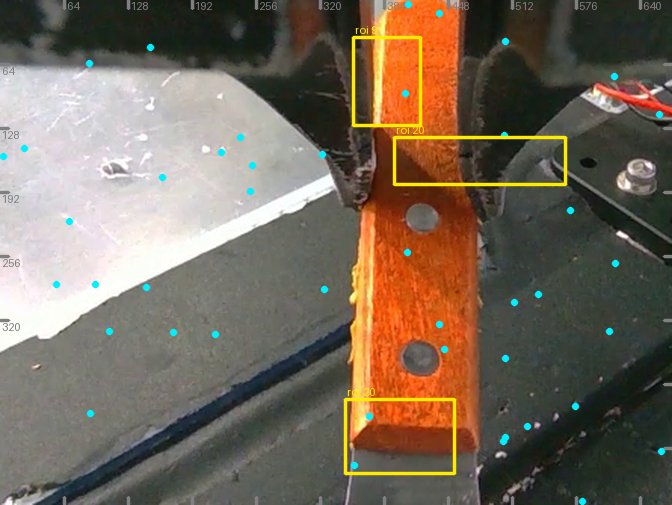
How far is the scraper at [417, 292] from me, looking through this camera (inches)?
4.4 inches.
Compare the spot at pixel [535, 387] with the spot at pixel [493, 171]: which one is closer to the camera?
The spot at pixel [493, 171].
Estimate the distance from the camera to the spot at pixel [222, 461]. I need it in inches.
6.9 inches.
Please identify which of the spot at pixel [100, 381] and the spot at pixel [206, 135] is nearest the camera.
The spot at pixel [100, 381].
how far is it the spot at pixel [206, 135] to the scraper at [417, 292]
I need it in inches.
7.6 inches.
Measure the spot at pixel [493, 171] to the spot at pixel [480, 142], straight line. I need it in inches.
0.5 inches.
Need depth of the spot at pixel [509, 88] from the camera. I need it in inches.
3.1 inches.
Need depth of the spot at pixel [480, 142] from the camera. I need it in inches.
3.9 inches.
